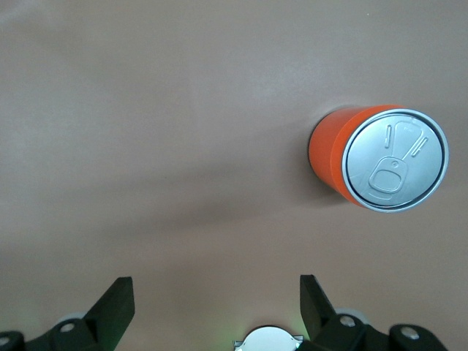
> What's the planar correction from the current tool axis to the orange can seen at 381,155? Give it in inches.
right by 9.5 in, up by 2.4 in
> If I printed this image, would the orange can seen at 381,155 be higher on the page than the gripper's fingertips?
yes
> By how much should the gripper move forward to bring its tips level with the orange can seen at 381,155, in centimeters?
28.4 cm
